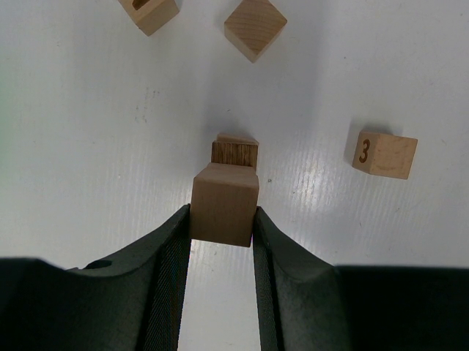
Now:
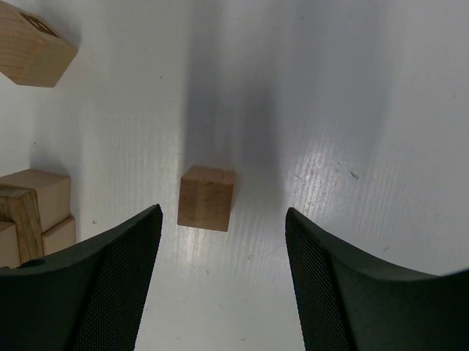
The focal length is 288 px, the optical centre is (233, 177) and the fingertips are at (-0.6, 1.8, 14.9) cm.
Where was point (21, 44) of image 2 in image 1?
[268, 23]
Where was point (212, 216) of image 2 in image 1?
[398, 166]
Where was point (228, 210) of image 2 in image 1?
[411, 161]
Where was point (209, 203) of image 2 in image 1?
[398, 155]
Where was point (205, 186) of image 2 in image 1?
[396, 141]
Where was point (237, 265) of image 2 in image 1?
[385, 217]
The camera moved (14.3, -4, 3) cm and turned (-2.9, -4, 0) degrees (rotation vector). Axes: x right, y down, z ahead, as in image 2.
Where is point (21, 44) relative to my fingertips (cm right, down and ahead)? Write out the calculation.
Same point in image 1: (268, 23)
Lens distortion: small
With the camera's turn undone = (268, 23) rotated by (2.9, 4, 0) degrees = (290, 2)
Shift in x = 290 - 21 = 269 px
Pixels from centre = 290 - 233 = 57 px
Depth = (focal length · move right - pixels from centre · move ahead) / shift = (288 · 14.3 - 57 · 3) / 269 = (4118.4 - 171) / 269 = 3947.4 / 269 = 14.7 cm
Right of the camera ≈ -11.0 cm
Down from the camera ≈ -6.9 cm
From the fingertips = (right, down, depth) - fingertips = (-11.0, -6.9, 14.7) - (-0.6, 1.8, 14.9) = (-10.4, -8.7, -0.2) cm
Between the fingers? no
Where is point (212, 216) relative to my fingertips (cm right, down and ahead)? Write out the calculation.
Same point in image 1: (398, 166)
Lens distortion: small
With the camera's turn undone = (398, 166) rotated by (2.9, 4, 0) degrees = (426, 151)
Shift in x = 426 - 212 = 214 px
Pixels from centre = 426 - 233 = 193 px
Depth = (focal length · move right - pixels from centre · move ahead) / shift = (288 · 14.3 - 193 · 3) / 214 = (4118.4 - 579) / 214 = 3539.4 / 214 = 16.5 cm
Right of the camera = (x - centre x) · depth / focal length = (212 - 233) · 16.5 / 288 = -1.2 cm
Down from the camera = (y - centre y) · depth / focal length = (216 - 177) · 16.5 / 288 = 2.2 cm
From the fingertips = (right, down, depth) - fingertips = (-1.2, 2.2, 16.5) - (-0.6, 1.8, 14.9) = (-0.6, 0.4, 1.6) cm
Between the fingers? maybe
